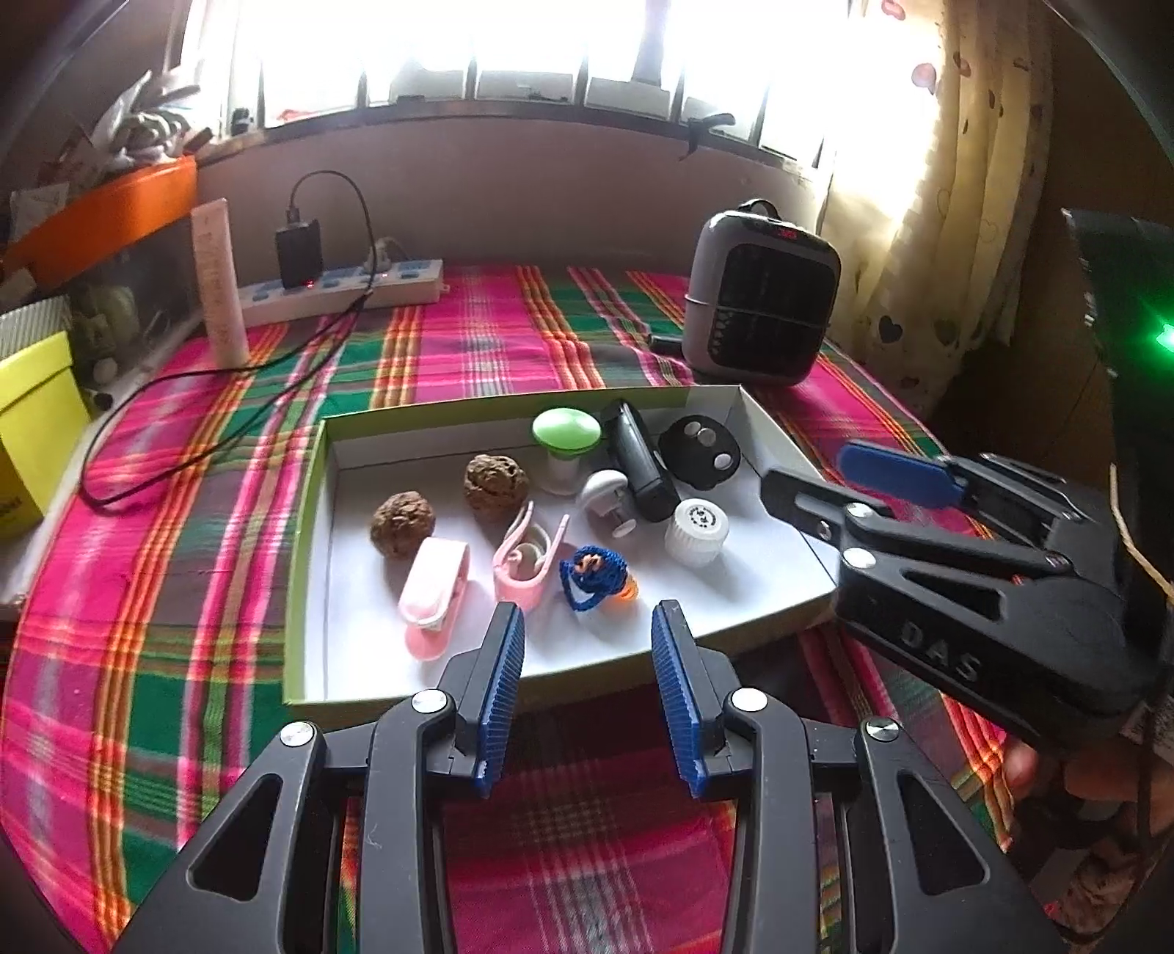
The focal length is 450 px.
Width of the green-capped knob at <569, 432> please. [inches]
Best guess: 1.3 in.
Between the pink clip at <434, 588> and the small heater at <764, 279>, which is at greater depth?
The small heater is deeper.
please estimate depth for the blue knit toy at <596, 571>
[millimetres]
The blue knit toy at <596, 571> sits about 171 mm away.
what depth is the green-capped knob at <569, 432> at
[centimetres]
About 21.1 cm from the camera.
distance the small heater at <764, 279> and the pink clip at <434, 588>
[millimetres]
Just about 285 mm.
